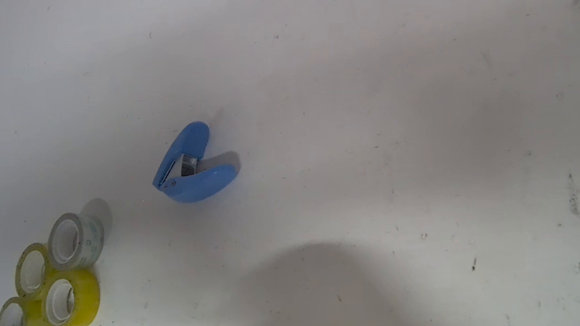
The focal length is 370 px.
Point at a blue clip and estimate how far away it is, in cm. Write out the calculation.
Pixel: (189, 184)
Endpoints: (172, 142), (207, 197)
Size in pixels = sqrt((207 - 172)**2 + (197 - 142)**2) = 65 px
True size ~ 4.8 cm
Distance from the camera = focal length * true size / size in pixels = 370 * 4.8 / 65 = 27.3 cm
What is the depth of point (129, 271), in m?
0.31
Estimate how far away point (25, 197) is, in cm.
38.2
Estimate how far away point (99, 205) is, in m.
0.34
